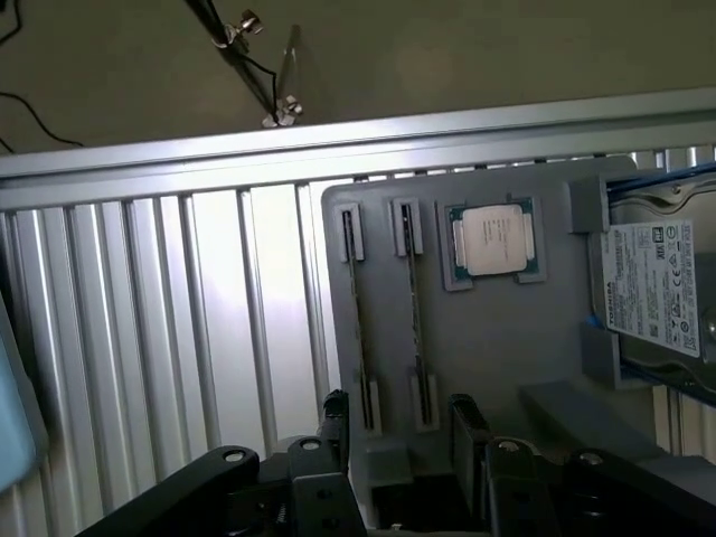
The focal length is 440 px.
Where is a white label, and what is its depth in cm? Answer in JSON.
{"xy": [647, 257], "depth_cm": 22.1}
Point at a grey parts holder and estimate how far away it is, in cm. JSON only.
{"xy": [503, 335], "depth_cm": 28.8}
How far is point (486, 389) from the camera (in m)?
0.290
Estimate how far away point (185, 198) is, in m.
0.295
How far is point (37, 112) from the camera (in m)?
1.151
